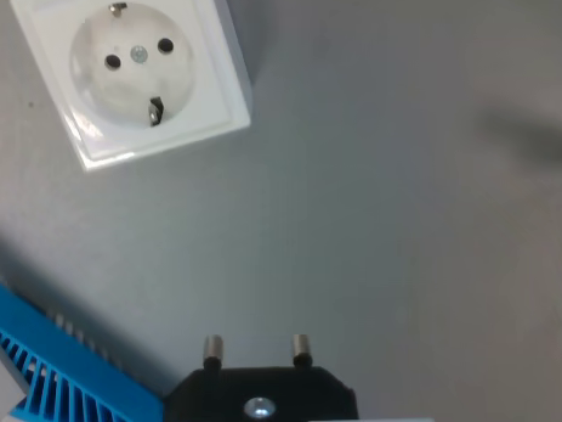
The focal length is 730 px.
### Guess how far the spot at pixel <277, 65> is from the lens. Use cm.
Roughly 29 cm from the viewpoint.

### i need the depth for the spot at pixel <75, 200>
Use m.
It's 0.31 m away.

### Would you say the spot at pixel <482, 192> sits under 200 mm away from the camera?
No

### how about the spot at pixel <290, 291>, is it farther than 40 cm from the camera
No

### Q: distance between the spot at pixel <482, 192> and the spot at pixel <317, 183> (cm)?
About 7 cm.

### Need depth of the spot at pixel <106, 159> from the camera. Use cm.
The spot at pixel <106, 159> sits about 25 cm away.

